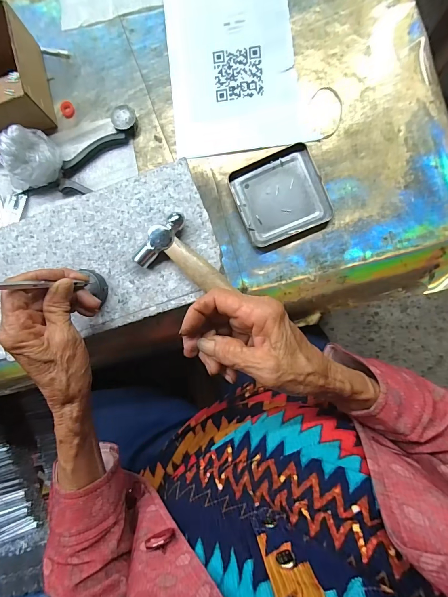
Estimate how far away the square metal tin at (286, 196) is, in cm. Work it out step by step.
Endpoints: (239, 214), (320, 179)
True size ≈ 10.4 cm
Size in the image = √((320 - 239)² + (214 - 179)²) = 88 px
Focal length ≈ 320 px
Depth = focal length · true size / size in the image = 320 · 10.4 / 88 = 37.8 cm
